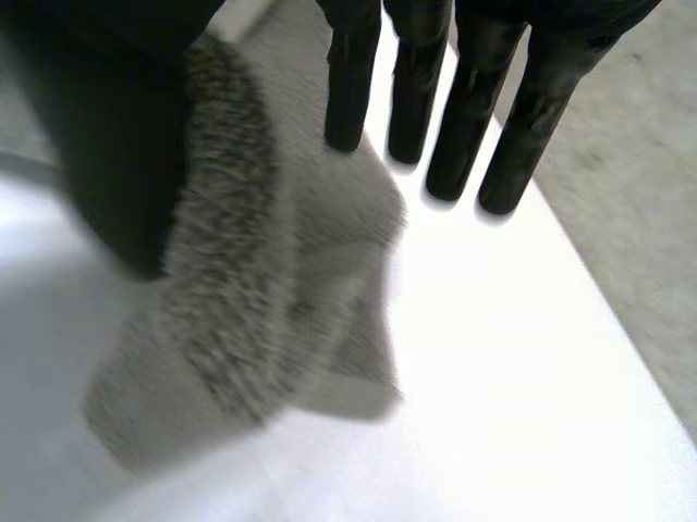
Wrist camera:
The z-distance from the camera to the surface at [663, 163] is 0.501 m.
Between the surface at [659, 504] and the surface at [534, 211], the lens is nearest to the surface at [659, 504].
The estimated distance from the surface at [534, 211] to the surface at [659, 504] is 0.325 m.
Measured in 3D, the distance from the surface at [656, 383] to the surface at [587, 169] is 0.292 m.
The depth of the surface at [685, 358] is 0.528 m.
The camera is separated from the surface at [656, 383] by 0.551 m.
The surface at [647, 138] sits 0.506 m from the camera.
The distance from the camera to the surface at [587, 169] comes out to 0.552 m.
